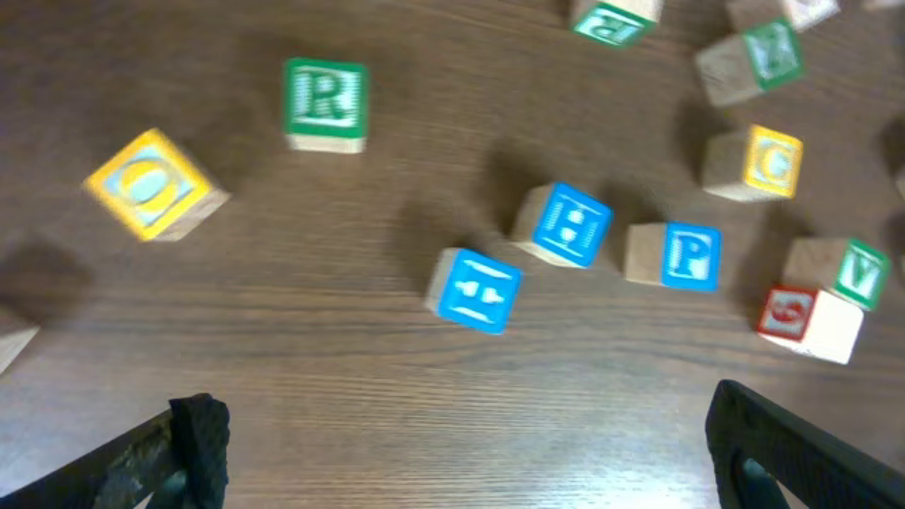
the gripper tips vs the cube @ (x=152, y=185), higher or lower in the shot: lower
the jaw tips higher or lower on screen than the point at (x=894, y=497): higher
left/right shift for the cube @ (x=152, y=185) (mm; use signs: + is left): 111
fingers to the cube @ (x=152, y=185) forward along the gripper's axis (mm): 92
